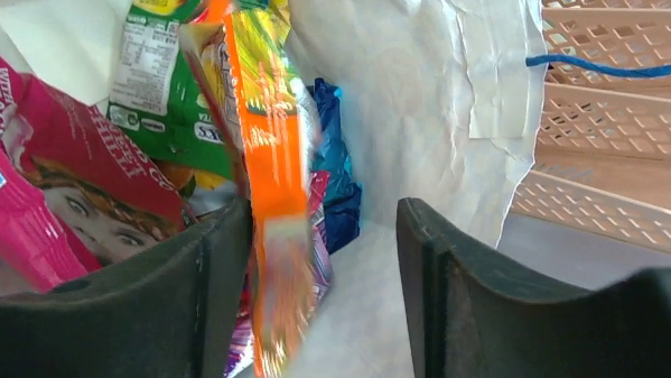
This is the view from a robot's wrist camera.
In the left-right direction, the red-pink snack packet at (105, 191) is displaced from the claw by 0.124 m left.
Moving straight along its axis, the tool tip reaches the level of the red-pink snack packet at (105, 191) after 0.057 m.
